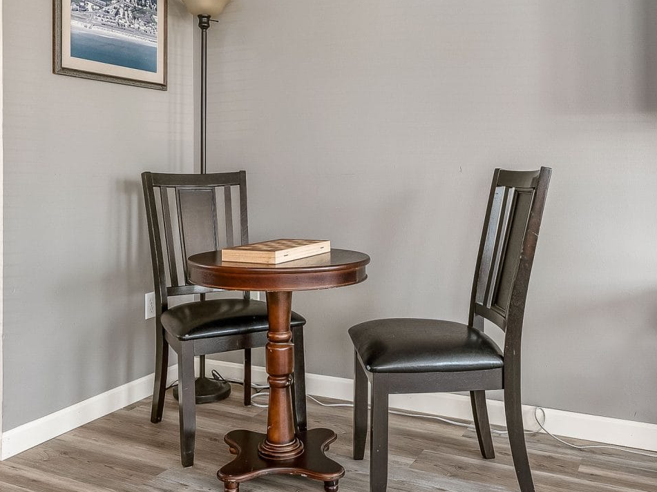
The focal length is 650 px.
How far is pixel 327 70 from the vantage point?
2.85 m

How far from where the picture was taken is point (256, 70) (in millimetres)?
3007

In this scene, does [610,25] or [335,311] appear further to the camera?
[335,311]

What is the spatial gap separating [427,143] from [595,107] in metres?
0.63

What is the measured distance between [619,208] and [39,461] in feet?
7.38

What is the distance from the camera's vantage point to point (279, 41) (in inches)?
116

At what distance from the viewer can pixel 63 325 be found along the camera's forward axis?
8.19 ft

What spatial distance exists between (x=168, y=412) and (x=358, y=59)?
5.60ft

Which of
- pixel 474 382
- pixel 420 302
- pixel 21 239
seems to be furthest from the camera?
pixel 420 302

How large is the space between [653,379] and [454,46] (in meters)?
1.45

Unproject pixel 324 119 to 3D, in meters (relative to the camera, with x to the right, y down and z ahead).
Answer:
(-0.02, -0.56, 2.87)

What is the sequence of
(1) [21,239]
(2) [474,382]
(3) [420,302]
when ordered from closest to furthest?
(2) [474,382] < (1) [21,239] < (3) [420,302]

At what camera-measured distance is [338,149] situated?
9.34 feet

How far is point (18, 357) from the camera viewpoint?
2302 millimetres

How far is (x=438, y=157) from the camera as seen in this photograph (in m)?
2.66

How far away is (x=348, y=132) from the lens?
111 inches

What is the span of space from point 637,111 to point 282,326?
4.82 ft

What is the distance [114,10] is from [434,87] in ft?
4.43

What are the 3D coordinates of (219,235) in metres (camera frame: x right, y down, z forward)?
(-0.51, -0.05, 3.01)

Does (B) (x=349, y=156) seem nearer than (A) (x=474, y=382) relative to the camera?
No

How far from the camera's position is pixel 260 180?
3.03 meters

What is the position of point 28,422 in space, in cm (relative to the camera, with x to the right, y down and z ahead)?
(-110, 65, 234)
